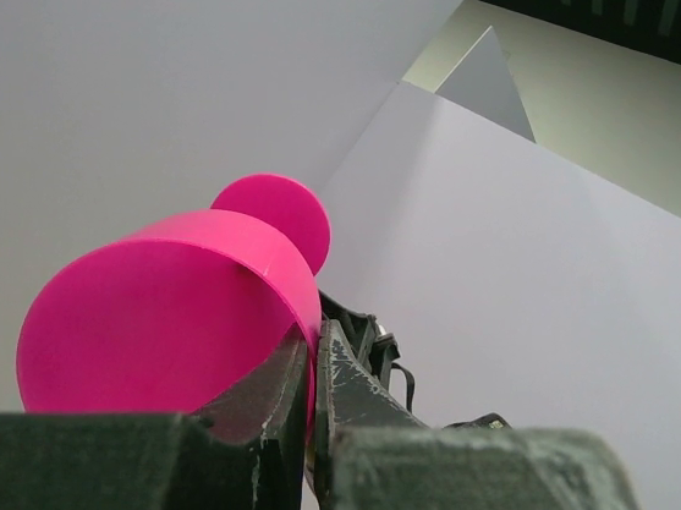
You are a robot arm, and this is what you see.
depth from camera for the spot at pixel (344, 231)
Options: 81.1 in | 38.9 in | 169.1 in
38.9 in
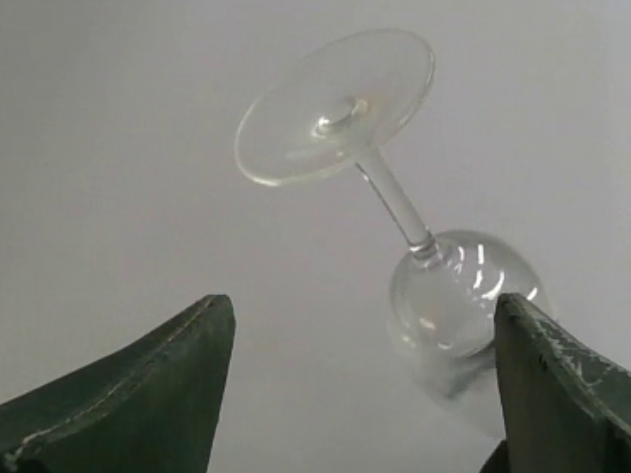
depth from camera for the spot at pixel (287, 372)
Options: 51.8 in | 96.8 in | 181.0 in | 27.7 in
27.7 in
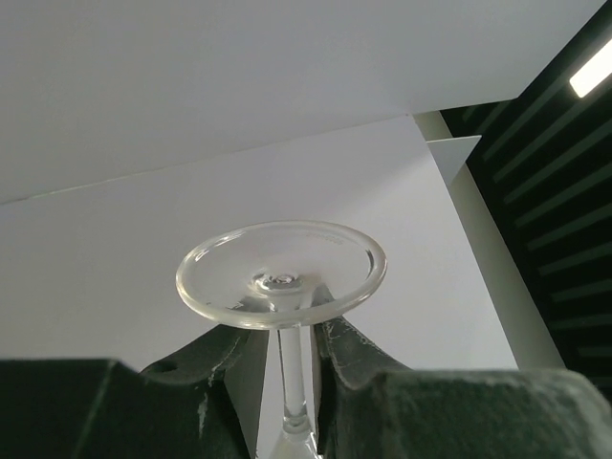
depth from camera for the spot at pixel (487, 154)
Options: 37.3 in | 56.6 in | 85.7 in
85.7 in
